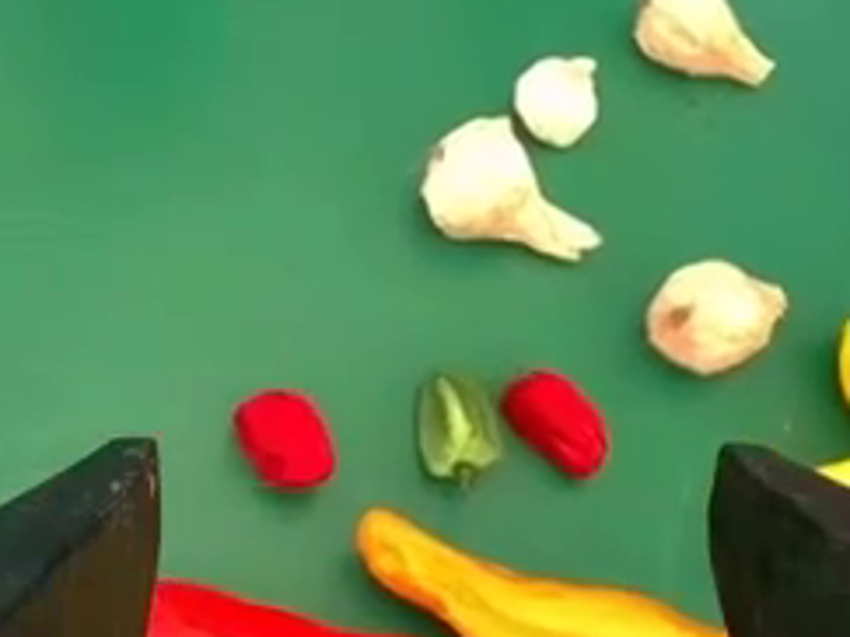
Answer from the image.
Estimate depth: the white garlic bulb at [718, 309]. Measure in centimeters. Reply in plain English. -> Relative to the camera, the white garlic bulb at [718, 309] sits at a depth of 39.8 cm.
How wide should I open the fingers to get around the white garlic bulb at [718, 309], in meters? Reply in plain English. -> In reality, the white garlic bulb at [718, 309] is 0.041 m wide.
